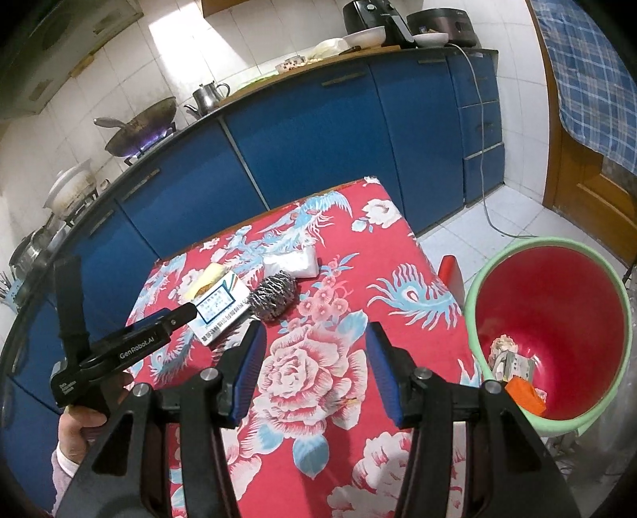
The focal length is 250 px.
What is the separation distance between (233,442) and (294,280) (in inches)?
7.39

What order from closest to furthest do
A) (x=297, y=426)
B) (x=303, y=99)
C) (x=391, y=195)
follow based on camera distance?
1. (x=297, y=426)
2. (x=303, y=99)
3. (x=391, y=195)

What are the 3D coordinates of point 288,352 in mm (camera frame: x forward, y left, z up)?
(232, 28, -87)

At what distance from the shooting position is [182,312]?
0.22m

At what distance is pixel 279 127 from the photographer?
0.59 meters

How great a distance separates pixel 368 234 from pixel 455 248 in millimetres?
801

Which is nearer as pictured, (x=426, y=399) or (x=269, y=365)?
(x=426, y=399)

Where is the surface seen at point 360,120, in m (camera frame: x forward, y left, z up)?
(0.653, -0.134, 0.444)

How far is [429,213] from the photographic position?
97.6 centimetres

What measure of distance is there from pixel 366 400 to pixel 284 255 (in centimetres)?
19.0

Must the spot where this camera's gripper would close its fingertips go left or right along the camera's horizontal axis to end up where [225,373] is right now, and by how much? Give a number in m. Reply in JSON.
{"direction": "left", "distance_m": 0.035}

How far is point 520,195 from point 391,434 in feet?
4.69

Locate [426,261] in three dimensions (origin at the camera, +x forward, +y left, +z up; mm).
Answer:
(254, -121, 3)

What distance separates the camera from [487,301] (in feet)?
0.88

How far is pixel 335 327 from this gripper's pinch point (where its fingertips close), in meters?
0.11

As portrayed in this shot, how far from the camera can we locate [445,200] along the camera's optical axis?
96.8cm

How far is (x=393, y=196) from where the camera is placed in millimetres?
856

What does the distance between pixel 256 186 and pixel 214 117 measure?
9.43 inches

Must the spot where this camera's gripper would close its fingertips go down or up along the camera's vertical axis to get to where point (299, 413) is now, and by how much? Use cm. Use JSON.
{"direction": "down", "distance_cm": 9.1}

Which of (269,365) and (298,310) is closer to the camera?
(269,365)

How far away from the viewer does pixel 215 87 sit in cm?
75.4

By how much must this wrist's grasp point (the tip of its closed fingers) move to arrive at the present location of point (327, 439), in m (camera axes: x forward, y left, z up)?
(0.029, -0.007, -0.103)

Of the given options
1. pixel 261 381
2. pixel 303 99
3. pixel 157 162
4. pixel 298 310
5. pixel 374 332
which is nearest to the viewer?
pixel 374 332

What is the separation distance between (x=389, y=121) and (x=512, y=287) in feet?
2.13

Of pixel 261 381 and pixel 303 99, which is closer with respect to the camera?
pixel 261 381

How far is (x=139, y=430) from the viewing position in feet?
0.15

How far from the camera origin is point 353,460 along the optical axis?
0.453 feet
